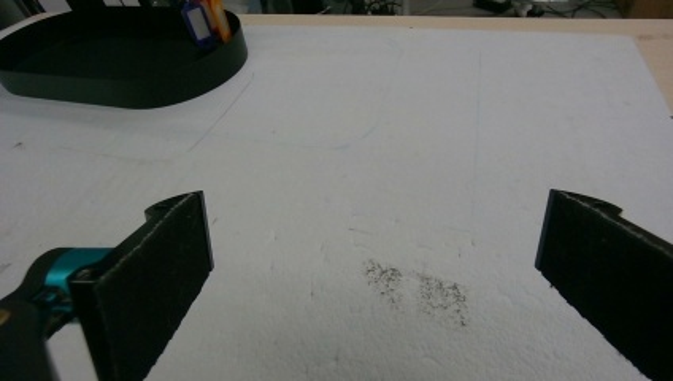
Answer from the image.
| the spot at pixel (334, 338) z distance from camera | 15.7 centimeters |
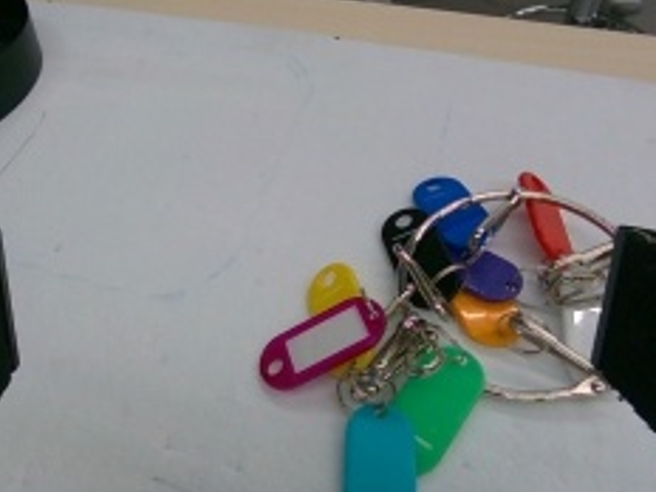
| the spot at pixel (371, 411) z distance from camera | 20.6 centimeters |
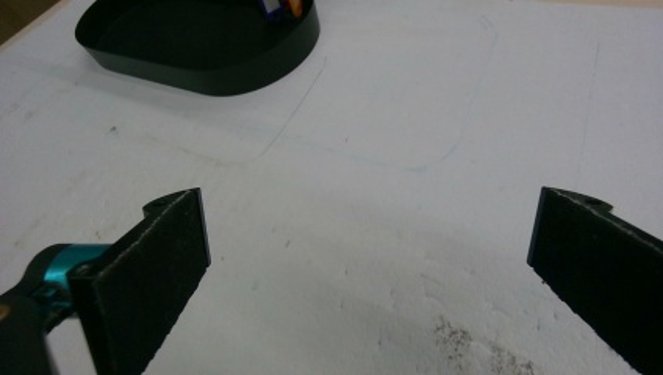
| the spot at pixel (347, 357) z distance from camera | 17.6 centimeters |
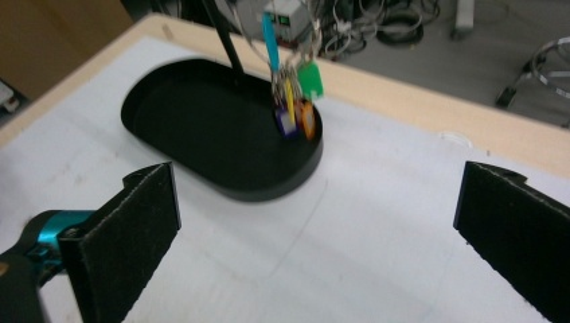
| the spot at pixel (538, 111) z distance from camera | 106.0 centimeters |
